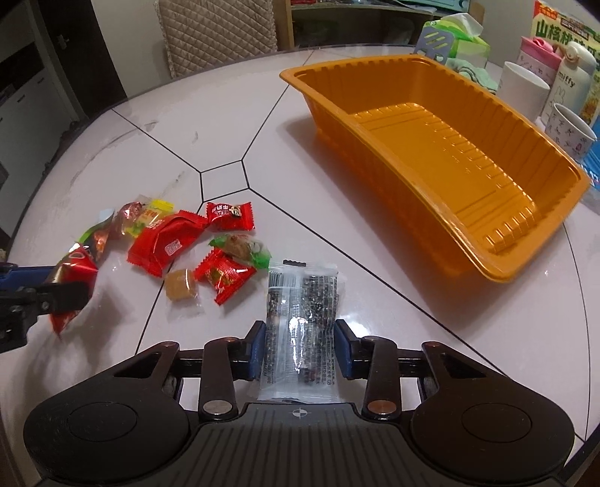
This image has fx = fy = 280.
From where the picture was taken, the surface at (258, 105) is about 13.2 inches away.
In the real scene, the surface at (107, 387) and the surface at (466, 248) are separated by 6.3 inches, point to point.
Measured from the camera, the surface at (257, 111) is 12.8 inches away.
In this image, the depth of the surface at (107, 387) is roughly 2.2 inches.
